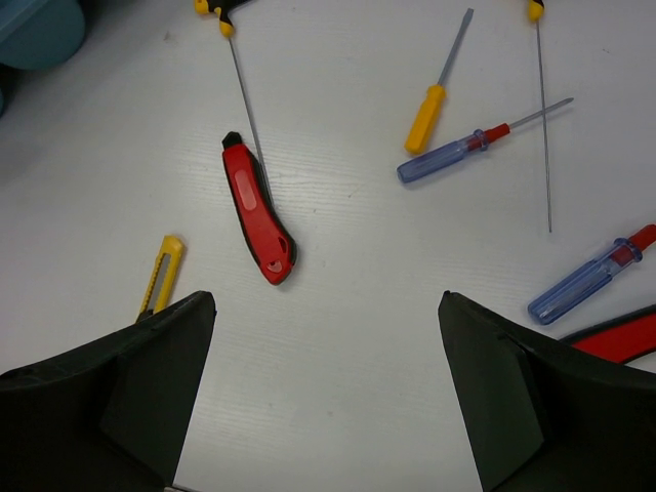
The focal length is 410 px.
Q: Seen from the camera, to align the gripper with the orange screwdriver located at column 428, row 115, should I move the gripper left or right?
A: right
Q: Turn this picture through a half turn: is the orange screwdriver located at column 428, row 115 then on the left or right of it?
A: left
